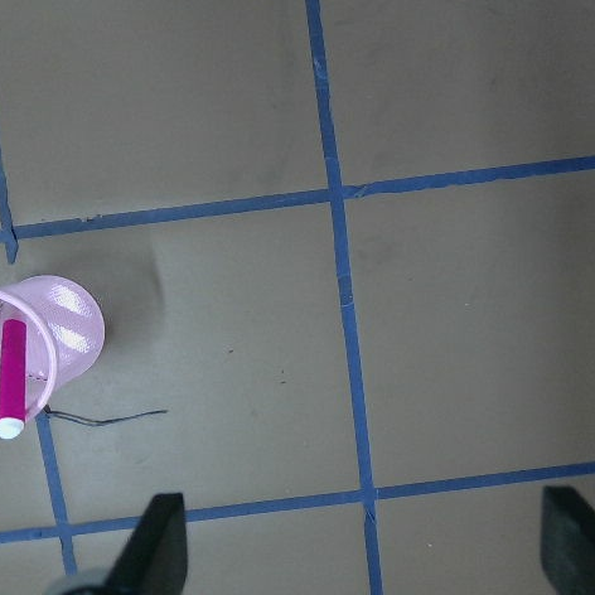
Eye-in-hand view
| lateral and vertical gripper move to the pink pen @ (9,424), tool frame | left: 0.191 m; down: 0.039 m |
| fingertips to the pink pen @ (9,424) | 0.263 m |
